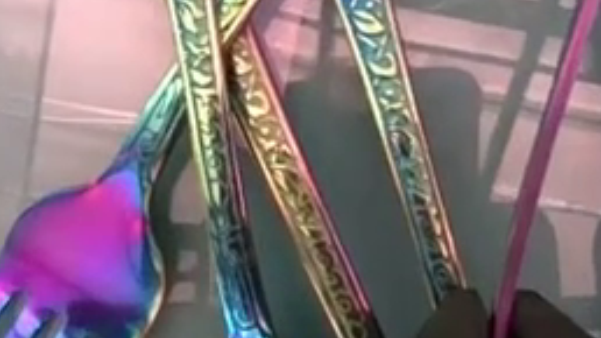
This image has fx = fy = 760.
Does the gap between the lens and the iridescent silverware at pixel (222, 152) exceed 7 cm?
yes
Guess how far the surface at (245, 19) is from the lens. I need it in centimeters.
It's about 11.2 cm away.
From the camera, how far is the surface at (50, 89) (centimeters)?
It's 12.3 cm away.
What's the z-distance of the surface at (196, 17) from the camera (centimeters)?
11.1 cm from the camera.
Depth to the surface at (520, 36), please. I need it in centimeters.
Looks like 11.4 cm.
What is the Euclidean distance between the iridescent silverware at pixel (222, 152) and the surface at (345, 210) (centimeters)?
Close to 2.0 cm.
Say the depth of the surface at (187, 96). I need it in centimeters.
It's 11.2 cm away.
What's the depth to the surface at (560, 336) (centimeters)?
8.6 cm or so.
